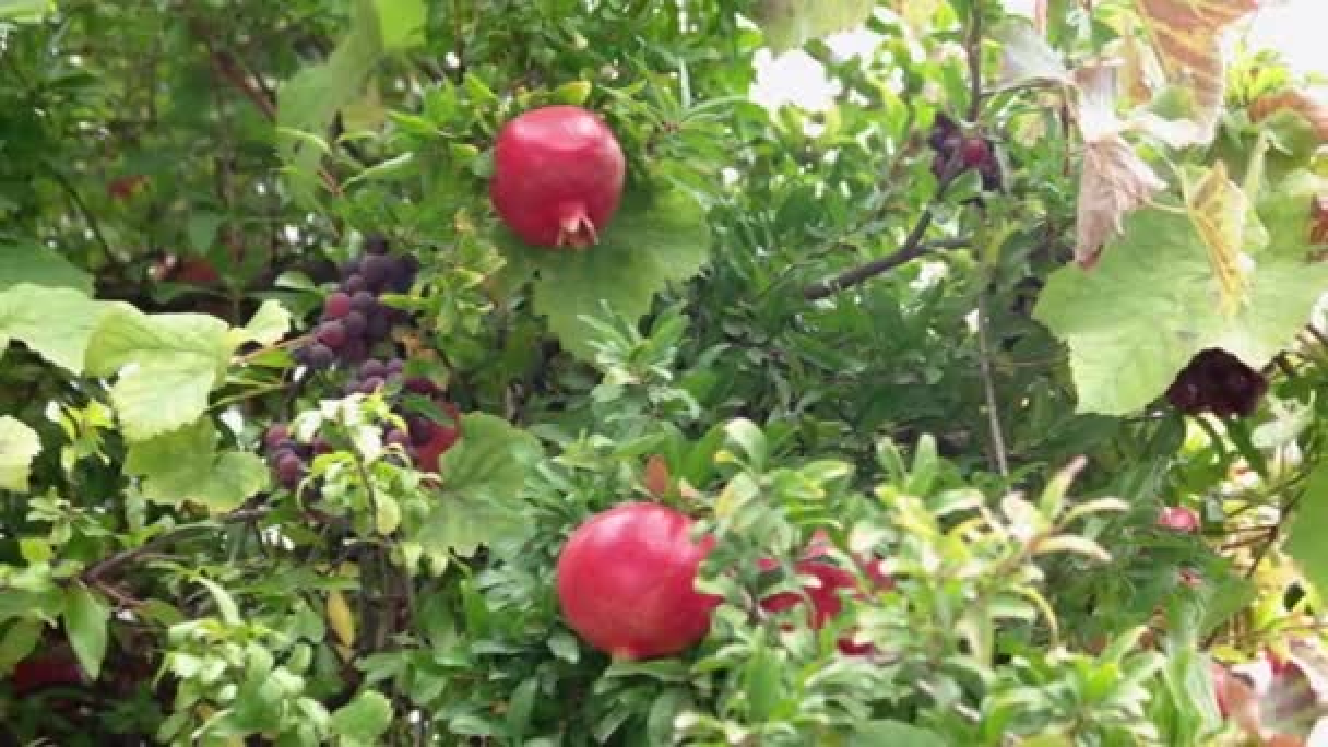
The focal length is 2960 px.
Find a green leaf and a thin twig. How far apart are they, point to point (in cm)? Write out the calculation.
Green leaf: at (612, 265), depth ≈ 188.1 cm
Thin twig: at (990, 389), depth ≈ 178.6 cm
Difference across the image ≈ 24.2 cm
Depth difference = 188.1 - 178.6 = 9.5 cm
Distance = sqrt(difference across the image^2 + depth difference^2) = sqrt(24.2^2 + 9.5^2) = 26.0 cm
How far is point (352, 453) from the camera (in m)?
1.659
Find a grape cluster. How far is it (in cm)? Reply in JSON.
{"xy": [402, 402], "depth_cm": 181.2}
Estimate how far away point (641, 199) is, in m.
1.893
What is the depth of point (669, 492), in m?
1.584
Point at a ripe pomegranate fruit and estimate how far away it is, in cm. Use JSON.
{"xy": [634, 582], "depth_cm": 152.8}
